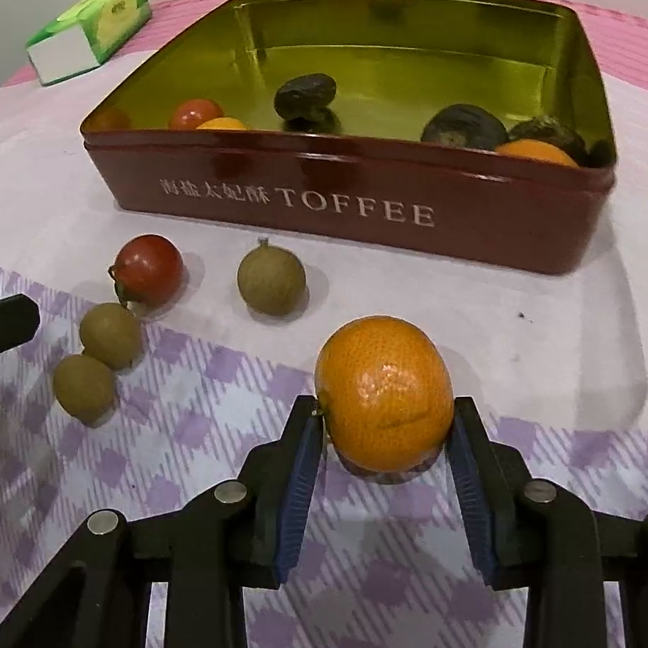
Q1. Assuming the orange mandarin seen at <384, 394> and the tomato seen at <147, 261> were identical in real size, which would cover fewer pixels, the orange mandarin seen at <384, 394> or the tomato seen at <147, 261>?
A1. the tomato

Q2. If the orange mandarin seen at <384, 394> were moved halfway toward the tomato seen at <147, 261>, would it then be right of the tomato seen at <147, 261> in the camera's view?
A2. yes

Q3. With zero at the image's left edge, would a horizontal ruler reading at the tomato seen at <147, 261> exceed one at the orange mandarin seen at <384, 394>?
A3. no

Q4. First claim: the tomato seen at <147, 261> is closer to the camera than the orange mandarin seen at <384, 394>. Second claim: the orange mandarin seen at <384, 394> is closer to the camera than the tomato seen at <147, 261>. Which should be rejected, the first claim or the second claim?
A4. the first claim

